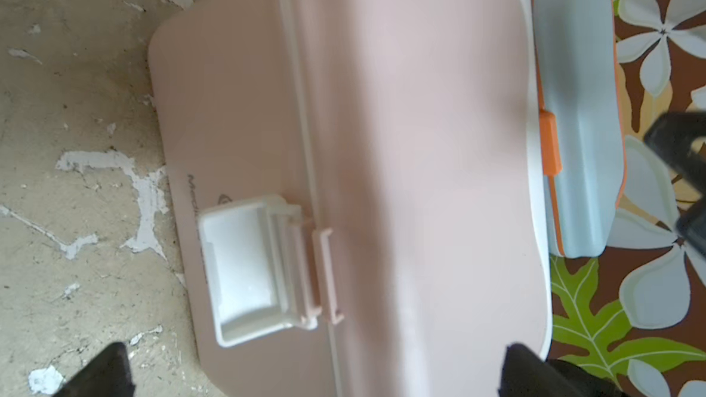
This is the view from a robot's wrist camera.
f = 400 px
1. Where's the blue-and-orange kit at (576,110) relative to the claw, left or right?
Right.
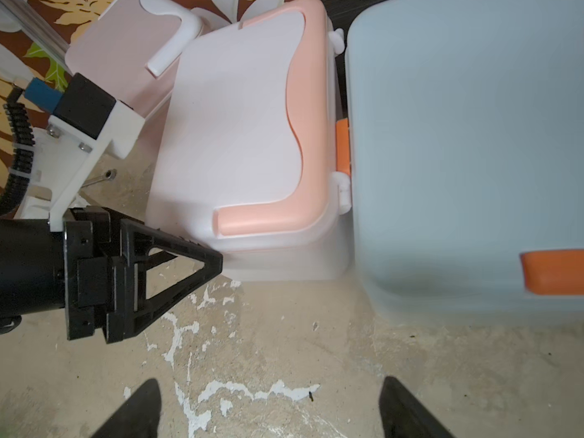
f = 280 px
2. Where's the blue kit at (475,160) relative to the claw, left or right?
Right.
